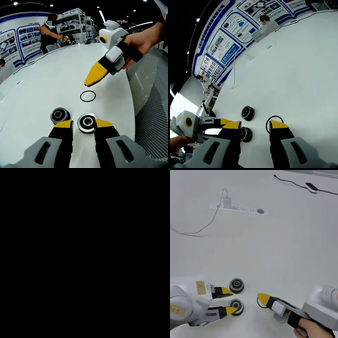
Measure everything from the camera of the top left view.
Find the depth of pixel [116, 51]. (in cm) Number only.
11.5
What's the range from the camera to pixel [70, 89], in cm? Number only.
24.6
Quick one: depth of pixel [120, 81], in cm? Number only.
24.8
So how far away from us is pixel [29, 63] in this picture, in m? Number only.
0.729
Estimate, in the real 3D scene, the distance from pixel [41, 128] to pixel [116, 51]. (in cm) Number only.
23.4
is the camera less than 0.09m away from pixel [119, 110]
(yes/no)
No
